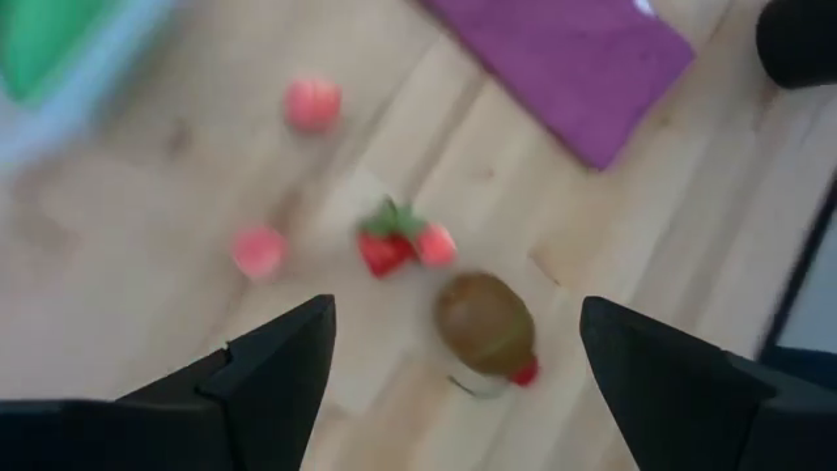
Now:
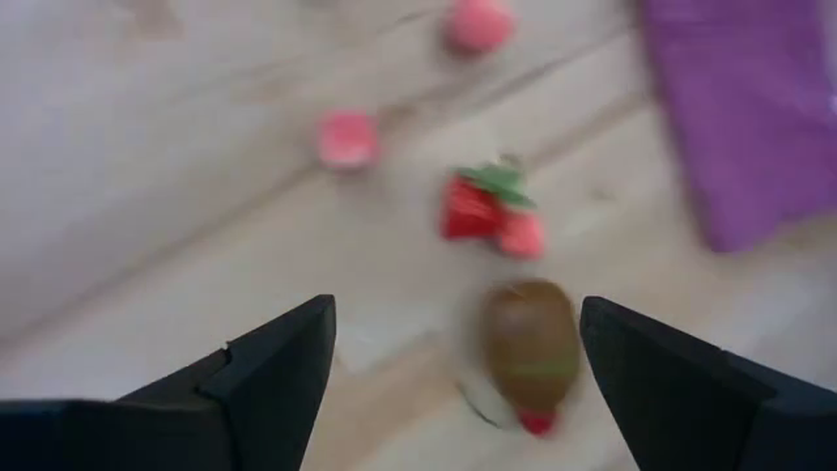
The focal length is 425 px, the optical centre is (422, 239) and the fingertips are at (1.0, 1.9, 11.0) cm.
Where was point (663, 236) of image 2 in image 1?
[551, 179]
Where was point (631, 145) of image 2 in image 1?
[489, 123]
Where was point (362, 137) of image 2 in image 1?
[269, 243]
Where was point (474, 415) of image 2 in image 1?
[472, 397]
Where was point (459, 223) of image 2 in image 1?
[381, 265]
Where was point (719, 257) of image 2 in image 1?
[604, 172]
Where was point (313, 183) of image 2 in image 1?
[254, 292]
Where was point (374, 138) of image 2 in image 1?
[279, 237]
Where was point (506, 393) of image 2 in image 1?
[487, 370]
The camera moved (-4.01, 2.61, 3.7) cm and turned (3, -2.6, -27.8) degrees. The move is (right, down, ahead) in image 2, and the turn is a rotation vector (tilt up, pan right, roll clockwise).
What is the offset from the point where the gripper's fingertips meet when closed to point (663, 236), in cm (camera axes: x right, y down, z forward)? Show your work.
In image 1: (551, 179)
Lens distortion: small
Without the rotation = (551, 179) rotated by (-3, 2.6, 27.8) degrees = (579, 272)
Disparity in x = 579 - 663 = -84 px
Pixels from centre = 579 - 422 = 157 px
Depth = (focal length × move right - pixels from centre × move ahead) / disparity = (425 × (-4.01) - 157 × 3.7) / (-84) = (-1704.25 - 580.9) / (-84) = -2285.15 / (-84) = 27.2 cm
Right of the camera ≈ 15.7 cm
Down from the camera ≈ -0.2 cm
From the fingertips = (right, down, depth) - fingertips = (15.7, -0.2, 27.2) - (1.0, 1.9, 11.0) = (14.7, -2.1, 16.2) cm
Between the fingers? no
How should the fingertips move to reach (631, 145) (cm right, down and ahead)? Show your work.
In image 1: (489, 123)
Lens distortion: small
Without the rotation = (489, 123) rotated by (-3, 2.6, 27.8) degrees = (549, 194)
Disparity in x = 549 - 631 = -82 px
Pixels from centre = 549 - 422 = 127 px
Depth = (focal length × move right - pixels from centre × move ahead) / disparity = (425 × (-4.01) - 127 × 3.7) / (-82) = (-1704.25 - 469.9) / (-82) = -2174.15 / (-82) = 26.5 cm
Right of the camera = (x - centre x) × depth / focal length = (631 - 422) × 26.5 / 425 = 13.0 cm
Down from the camera = (y - centre y) × depth / focal length = (145 - 239) × 26.5 / 425 = -5.9 cm
From the fingertips = (right, down, depth) - fingertips = (13.0, -5.9, 26.5) - (1.0, 1.9, 11.0) = (12.0, -7.8, 15.5) cm
Between the fingers? no
